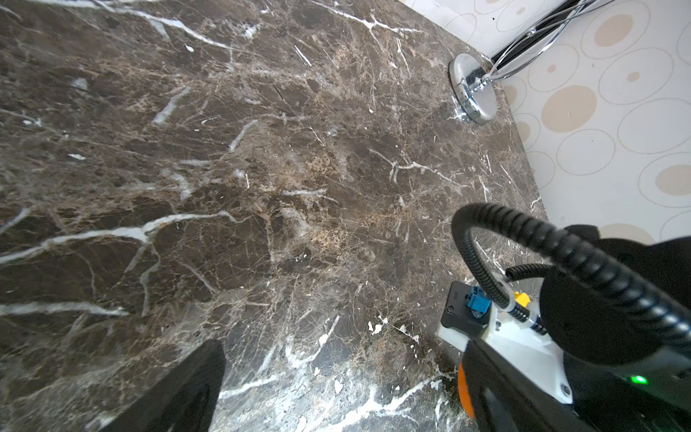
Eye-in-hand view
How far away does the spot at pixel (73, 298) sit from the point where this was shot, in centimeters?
roughly 13.8 centimeters

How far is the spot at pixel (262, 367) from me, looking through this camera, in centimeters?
roughly 18.2 centimeters

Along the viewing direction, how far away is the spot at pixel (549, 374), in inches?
roughly 6.9 inches

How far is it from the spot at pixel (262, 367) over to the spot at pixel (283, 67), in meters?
roughly 0.270 meters

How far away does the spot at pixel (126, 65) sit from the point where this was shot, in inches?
roughly 7.1 inches

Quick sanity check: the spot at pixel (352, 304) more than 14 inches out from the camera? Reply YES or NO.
NO

